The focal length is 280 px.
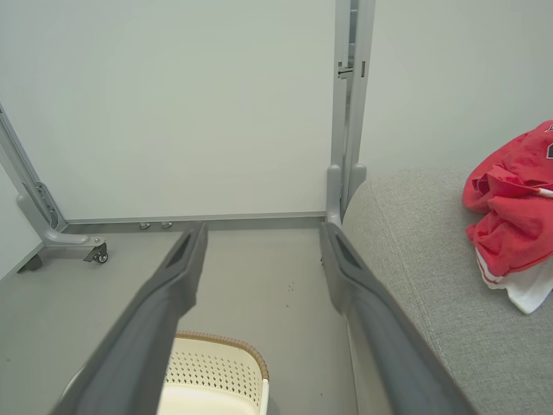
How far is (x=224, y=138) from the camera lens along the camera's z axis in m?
0.79

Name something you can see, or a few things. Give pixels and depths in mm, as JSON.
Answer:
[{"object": "clothing", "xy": [541, 208], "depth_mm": 243}, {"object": "seat", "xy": [437, 276], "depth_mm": 323}]

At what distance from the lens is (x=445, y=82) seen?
0.70m

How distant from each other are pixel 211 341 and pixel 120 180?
639 mm

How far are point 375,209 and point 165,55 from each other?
0.62 metres

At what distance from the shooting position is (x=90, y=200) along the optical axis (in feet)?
3.00

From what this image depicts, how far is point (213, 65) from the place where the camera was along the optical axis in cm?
68.8

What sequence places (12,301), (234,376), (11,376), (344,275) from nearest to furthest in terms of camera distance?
1. (344,275)
2. (234,376)
3. (11,376)
4. (12,301)

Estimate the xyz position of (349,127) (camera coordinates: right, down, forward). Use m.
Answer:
(0.191, -0.212, 0.761)

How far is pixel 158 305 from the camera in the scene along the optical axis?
0.07 metres

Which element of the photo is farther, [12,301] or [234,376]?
[12,301]

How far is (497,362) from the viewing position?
9.40 inches

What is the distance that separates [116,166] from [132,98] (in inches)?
9.11

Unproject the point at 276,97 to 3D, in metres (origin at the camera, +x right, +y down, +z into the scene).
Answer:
(0.000, -0.284, 0.727)

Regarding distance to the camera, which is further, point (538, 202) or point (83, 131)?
point (83, 131)

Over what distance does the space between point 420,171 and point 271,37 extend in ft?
1.48

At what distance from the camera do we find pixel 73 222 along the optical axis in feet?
3.17

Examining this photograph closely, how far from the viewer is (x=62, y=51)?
666 millimetres
